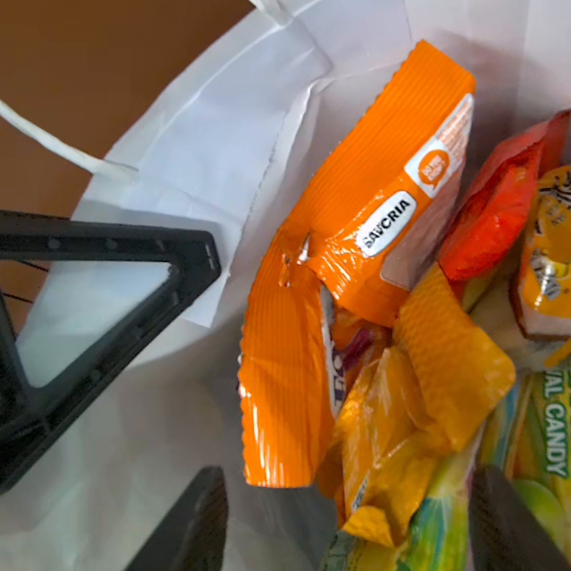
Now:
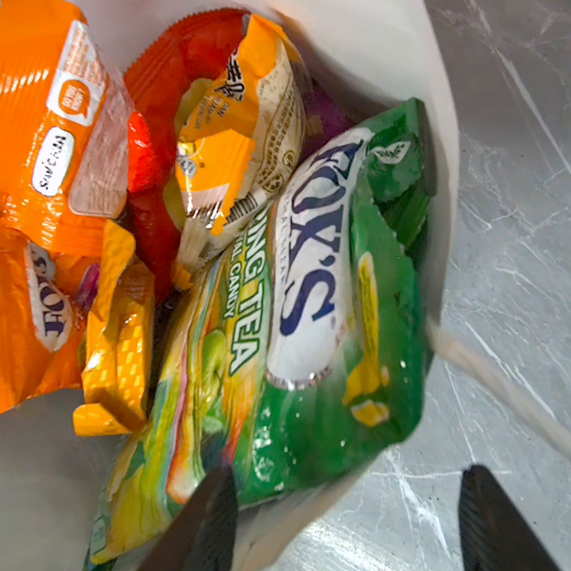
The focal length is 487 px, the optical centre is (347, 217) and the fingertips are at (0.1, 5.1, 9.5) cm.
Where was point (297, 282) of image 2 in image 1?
out of view
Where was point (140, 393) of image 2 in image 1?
[413, 506]
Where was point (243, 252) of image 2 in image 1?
[566, 394]
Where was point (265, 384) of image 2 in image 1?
out of view
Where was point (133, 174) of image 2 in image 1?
[461, 262]
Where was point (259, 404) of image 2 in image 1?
out of view
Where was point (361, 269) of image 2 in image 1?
out of view
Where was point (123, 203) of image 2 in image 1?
[419, 282]
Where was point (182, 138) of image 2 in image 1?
[541, 249]
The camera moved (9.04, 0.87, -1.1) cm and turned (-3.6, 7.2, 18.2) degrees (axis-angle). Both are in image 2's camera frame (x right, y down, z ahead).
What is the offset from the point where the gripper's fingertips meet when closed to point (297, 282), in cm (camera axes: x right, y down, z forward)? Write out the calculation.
Match in image 1: out of view, so can't triangulate
Estimated depth: about 12.4 cm
Right of the camera = (x - centre x) * depth / focal length = (297 - 347) * 12.4 / 487 = -1.3 cm
Down from the camera = (y - centre y) * depth / focal length = (282 - 217) * 12.4 / 487 = 1.7 cm
Offset = (right, down, depth) - fingertips = (-1.3, 1.7, 12.4) - (0.1, 5.1, 9.5) = (-1.4, -3.4, 2.9) cm
Would closing now pinch that exact spot? no
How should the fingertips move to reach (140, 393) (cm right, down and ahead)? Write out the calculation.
Match in image 1: (413, 506)
Lens distortion: small
Without the rotation = (413, 506) rotated by (3.6, -7.2, -18.2) degrees = (429, 438)
Parallax in x = 429 - 140 = 289 px
Pixels from centre = 429 - 347 = 82 px
Depth = (focal length * move right - pixels from centre * move ahead) / parallax = (487 * 9.04 - 82 * (-1.1)) / 289 = (4402.48 - (-90.2)) / 289 = 4492.68 / 289 = 15.5 cm
Right of the camera: about -6.6 cm
Down from the camera: about 5.2 cm
Offset = (right, down, depth) - fingertips = (-6.6, 5.2, 15.5) - (0.1, 5.1, 9.5) = (-6.7, 0.1, 6.0) cm
Would closing now pinch that exact spot? no
